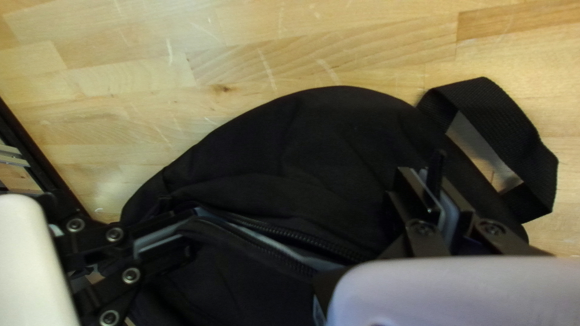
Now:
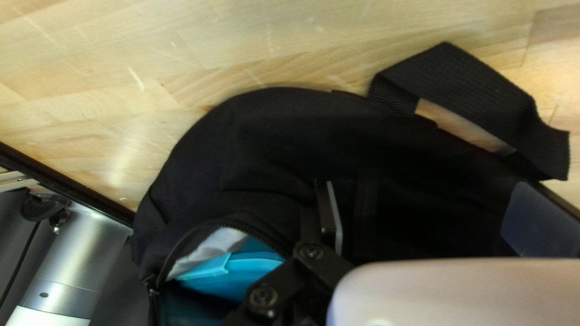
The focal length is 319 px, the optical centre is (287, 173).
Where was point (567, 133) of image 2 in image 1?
moved
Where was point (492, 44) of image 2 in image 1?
[433, 38]
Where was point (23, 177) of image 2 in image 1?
[18, 155]
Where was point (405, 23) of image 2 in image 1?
[375, 15]
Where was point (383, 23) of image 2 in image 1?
[360, 14]
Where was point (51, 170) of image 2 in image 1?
[45, 160]
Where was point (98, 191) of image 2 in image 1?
[78, 196]
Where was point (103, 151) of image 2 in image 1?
[107, 137]
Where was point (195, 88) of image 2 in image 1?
[213, 65]
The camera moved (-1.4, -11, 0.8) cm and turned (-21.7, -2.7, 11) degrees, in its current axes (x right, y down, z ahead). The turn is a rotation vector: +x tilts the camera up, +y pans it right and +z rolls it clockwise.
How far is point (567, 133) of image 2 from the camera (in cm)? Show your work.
Same point in image 1: it moved, so can't triangulate
Depth ≈ 16.2 cm
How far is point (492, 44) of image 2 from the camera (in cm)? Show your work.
Same point in image 1: (433, 38)
Lens distortion: small
Without the rotation = (433, 38) rotated by (21.7, 2.7, -11) degrees = (450, -190)
Shift in y = -190 - 44 = -234 px
Pixels from centre = -190 - 173 = -363 px
Depth = (focal length * move down - pixels from centre * move ahead) / shift = (319 * (-11) - (-363) * 0.8) / (-234) = (-3509 - (-290.4)) / (-234) = -3218.6 / (-234) = 13.8 cm
